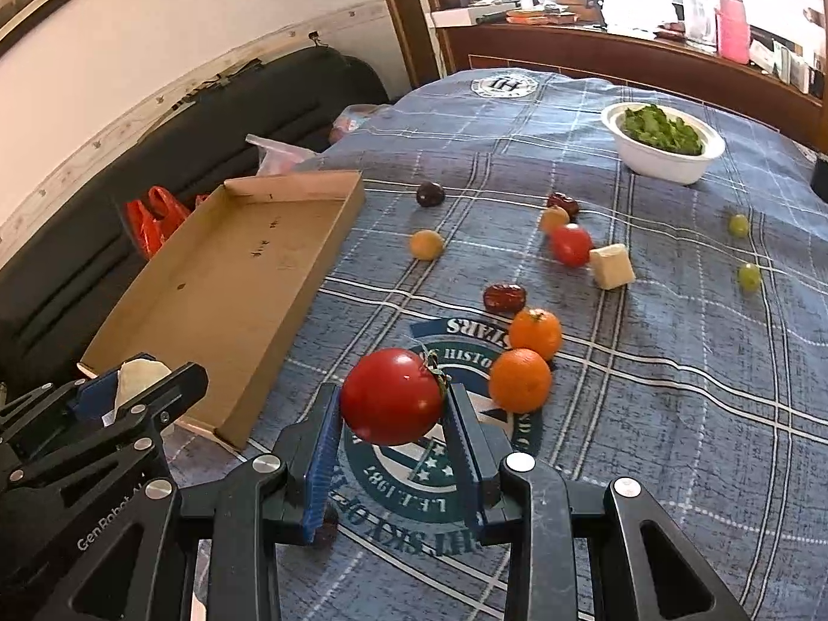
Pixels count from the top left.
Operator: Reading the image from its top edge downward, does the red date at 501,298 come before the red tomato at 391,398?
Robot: yes
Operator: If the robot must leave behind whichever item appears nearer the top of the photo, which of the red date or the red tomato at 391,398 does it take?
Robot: the red tomato
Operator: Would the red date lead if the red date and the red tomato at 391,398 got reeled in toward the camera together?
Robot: no
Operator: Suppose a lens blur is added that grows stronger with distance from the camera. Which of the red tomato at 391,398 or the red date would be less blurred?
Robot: the red tomato
